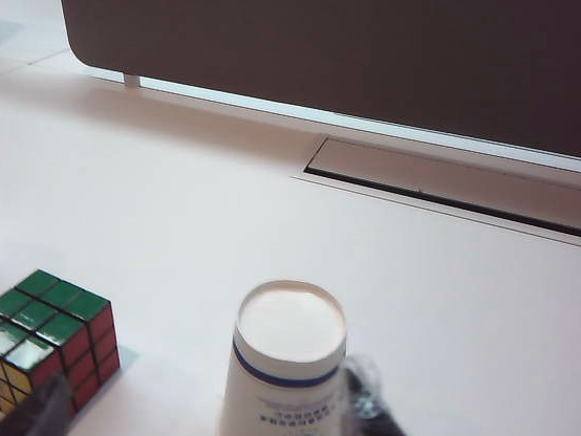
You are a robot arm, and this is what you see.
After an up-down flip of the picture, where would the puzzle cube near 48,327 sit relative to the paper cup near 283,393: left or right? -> left
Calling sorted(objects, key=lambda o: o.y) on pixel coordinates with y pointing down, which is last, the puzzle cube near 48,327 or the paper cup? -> the paper cup
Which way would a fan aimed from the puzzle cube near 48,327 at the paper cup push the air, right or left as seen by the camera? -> right
